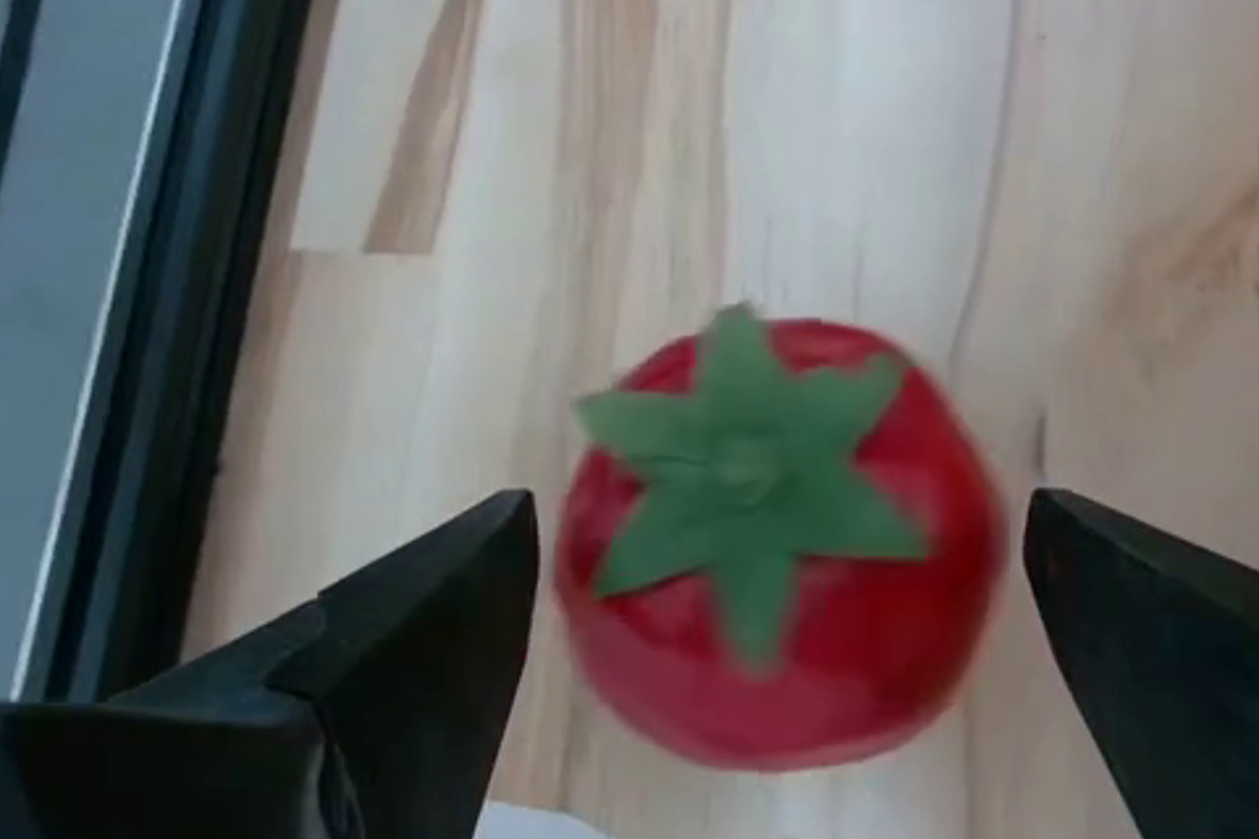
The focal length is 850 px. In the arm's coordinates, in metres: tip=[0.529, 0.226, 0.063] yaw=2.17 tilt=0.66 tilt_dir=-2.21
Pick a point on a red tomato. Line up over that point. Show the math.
Red tomato: pixel (775, 536)
Where the gripper would land: (782, 535)
Error right in the image ≈ 0.000 m
Error up in the image ≈ 0.000 m
Image right, in the arm's axes = (cos(yaw), sin(yaw)) = (cos(2.17), sin(2.17)) = (-0.564, 0.826)
Image up, in the arm's axes = (-sin(yaw), cos(yaw)) = (-0.826, -0.564)
Move = error right × image right + error up × image up = 0.000 × (-0.564, 0.826) + 0.000 × (-0.826, -0.564) = (0.000, 0.000) m
New position = tip + move = (0.529, 0.226) + (0.000, 0.000) = (0.529, 0.226) m
Distance to move = √(0.000² + 0.000²) = 0.000 m
Lined up before the move (within 0.02 m)? 0.000 < 0.02, so yes
